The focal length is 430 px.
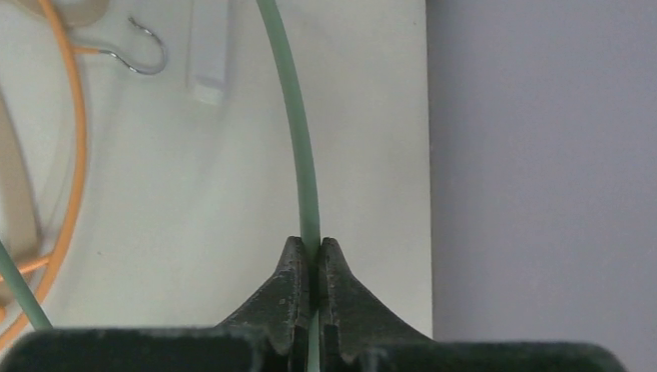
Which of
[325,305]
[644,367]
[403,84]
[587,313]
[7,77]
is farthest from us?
[403,84]

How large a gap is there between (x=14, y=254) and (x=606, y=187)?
1.740ft

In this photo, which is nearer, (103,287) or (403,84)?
(103,287)

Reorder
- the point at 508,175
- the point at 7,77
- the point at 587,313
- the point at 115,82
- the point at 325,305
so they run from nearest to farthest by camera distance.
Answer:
the point at 325,305
the point at 7,77
the point at 115,82
the point at 587,313
the point at 508,175

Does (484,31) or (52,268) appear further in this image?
(484,31)

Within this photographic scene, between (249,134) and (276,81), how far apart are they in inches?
2.92

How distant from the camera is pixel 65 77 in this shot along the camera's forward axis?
0.336m

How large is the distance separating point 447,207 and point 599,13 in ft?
0.950

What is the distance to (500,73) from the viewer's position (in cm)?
59.1

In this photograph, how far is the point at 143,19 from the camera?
387mm

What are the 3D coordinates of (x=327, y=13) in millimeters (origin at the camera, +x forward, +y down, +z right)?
(535, -212, -2)

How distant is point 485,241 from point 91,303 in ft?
1.448

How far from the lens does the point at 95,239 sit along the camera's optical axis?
0.322 metres

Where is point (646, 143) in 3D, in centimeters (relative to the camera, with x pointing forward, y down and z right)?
(43.1, -4.2, 31.6)

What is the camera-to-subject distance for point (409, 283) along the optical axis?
513mm

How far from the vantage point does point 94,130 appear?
0.340 metres

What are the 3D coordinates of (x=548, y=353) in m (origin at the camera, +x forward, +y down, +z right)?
(0.033, 0.013, 0.017)

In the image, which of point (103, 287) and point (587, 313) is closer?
point (103, 287)

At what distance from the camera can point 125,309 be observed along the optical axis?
32.3 cm

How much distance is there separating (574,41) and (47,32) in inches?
21.62

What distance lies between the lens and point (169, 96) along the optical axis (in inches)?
15.13

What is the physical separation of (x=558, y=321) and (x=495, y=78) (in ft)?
1.060

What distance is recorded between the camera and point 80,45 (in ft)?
1.141
